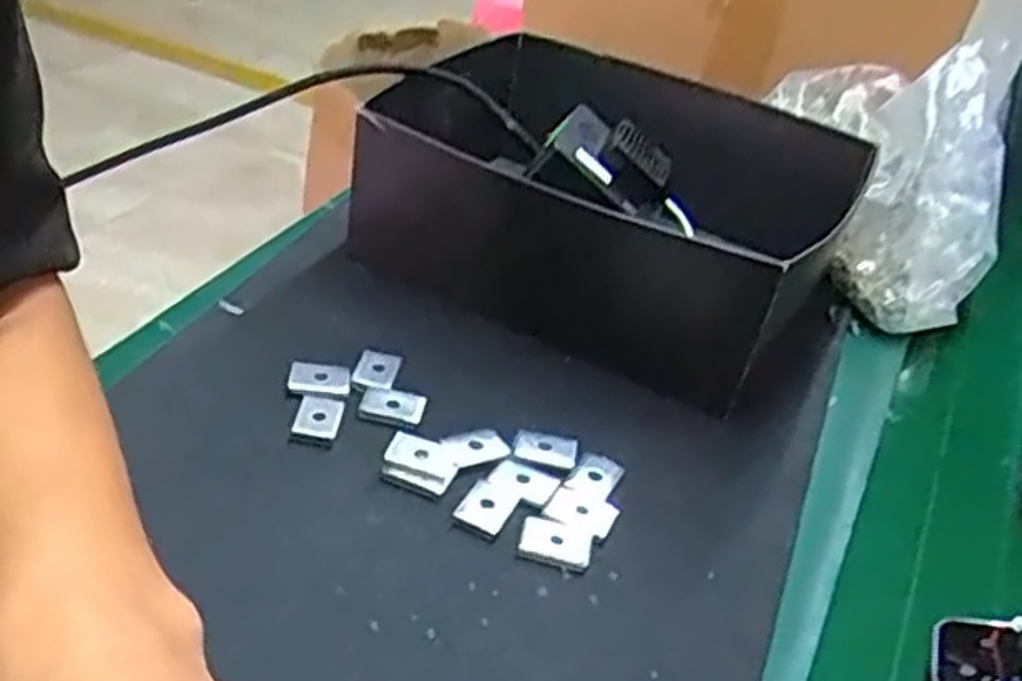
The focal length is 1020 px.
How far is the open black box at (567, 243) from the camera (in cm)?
58.6
